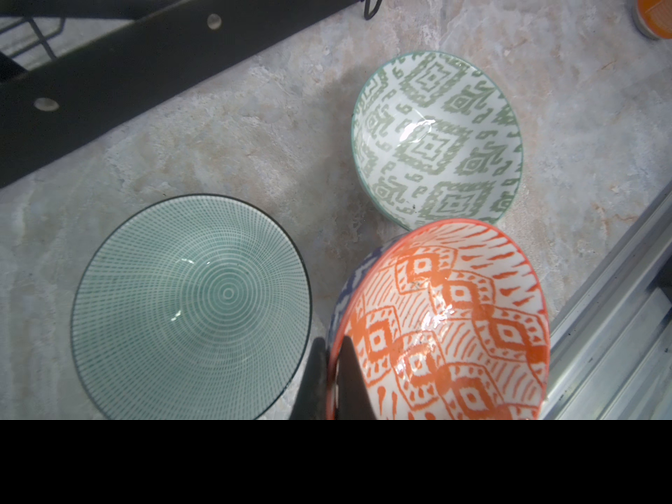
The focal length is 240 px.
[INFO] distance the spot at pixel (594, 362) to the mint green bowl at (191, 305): 0.342 m
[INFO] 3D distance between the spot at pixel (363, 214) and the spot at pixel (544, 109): 0.215 m
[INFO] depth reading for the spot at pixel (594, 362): 0.211 m
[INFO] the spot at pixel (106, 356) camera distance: 0.118 m
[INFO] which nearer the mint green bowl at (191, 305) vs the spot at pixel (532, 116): the mint green bowl at (191, 305)
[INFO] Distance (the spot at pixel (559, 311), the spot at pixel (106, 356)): 0.334 m
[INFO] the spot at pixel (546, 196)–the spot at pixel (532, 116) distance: 0.076 m
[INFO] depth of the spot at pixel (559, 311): 0.212 m
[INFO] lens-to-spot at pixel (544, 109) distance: 0.236 m
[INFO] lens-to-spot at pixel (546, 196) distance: 0.224 m
